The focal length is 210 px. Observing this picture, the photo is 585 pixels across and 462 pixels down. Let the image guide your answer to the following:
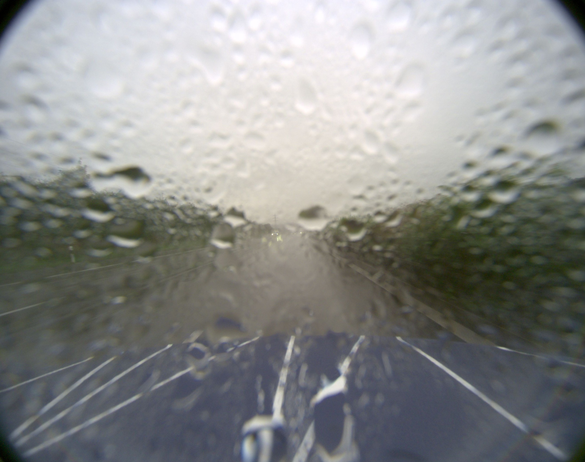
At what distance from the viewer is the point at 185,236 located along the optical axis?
106ft

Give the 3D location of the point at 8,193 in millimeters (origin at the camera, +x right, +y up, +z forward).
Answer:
(-20915, 2915, 15050)

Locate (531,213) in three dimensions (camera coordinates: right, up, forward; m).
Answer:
(2.99, 0.24, 2.58)

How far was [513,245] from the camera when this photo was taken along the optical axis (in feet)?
9.84

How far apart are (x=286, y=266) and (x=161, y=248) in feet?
60.8

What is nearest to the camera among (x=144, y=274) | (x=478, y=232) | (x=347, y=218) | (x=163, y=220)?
(x=478, y=232)

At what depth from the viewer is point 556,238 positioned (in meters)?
2.67

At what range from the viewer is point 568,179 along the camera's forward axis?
7.18 ft

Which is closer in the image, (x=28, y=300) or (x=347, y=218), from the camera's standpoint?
(x=28, y=300)

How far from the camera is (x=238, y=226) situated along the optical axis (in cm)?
6852

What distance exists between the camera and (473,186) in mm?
3747

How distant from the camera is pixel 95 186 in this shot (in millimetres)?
22163

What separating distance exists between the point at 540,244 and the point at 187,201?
45417mm

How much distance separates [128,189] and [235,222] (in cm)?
4206

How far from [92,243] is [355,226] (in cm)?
2179

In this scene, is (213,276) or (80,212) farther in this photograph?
(80,212)

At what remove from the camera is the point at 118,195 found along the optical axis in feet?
79.9

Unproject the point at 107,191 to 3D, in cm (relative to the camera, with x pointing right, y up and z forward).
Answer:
(-2231, 497, 2462)

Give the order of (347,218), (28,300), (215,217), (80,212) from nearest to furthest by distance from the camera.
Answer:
(28,300)
(347,218)
(80,212)
(215,217)

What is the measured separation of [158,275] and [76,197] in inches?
725

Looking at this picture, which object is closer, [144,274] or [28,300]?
[28,300]

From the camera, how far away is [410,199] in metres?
5.06

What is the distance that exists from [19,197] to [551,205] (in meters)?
27.2
